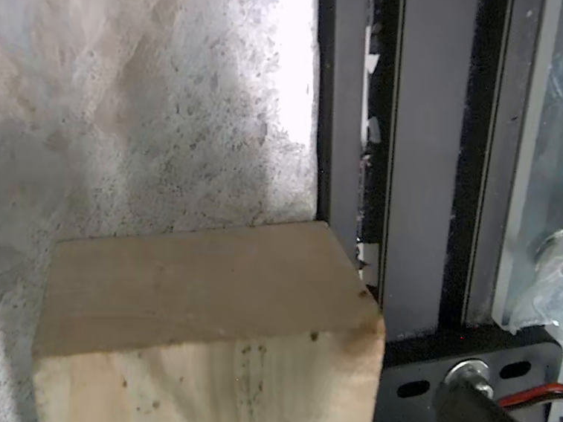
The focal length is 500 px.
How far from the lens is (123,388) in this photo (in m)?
0.115

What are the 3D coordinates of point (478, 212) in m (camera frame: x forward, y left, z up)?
(0.171, -0.058, 0.001)

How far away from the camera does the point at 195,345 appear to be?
0.377 ft

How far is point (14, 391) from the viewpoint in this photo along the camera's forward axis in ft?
0.517

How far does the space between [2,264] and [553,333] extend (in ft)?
0.601

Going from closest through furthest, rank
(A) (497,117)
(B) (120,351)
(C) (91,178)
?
(B) (120,351) < (C) (91,178) < (A) (497,117)

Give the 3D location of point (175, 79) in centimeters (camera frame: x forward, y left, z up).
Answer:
(12.7, 2.8, 3.2)

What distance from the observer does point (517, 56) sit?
151 millimetres

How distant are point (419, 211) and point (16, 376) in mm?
134

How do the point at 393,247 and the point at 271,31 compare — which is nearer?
the point at 271,31

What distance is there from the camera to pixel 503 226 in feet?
0.577

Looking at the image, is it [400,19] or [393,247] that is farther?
[393,247]

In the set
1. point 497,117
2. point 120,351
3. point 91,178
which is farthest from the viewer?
point 497,117

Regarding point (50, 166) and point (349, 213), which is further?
point (349, 213)

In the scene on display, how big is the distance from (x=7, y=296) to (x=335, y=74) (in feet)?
0.368

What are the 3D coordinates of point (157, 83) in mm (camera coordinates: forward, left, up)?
(126, 33, 31)

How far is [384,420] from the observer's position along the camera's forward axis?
0.189m

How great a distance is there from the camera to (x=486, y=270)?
0.595 feet

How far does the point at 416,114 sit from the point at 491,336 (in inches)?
3.26

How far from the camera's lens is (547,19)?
0.484 feet

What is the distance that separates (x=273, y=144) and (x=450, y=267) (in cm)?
7.4

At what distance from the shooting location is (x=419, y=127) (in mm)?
153
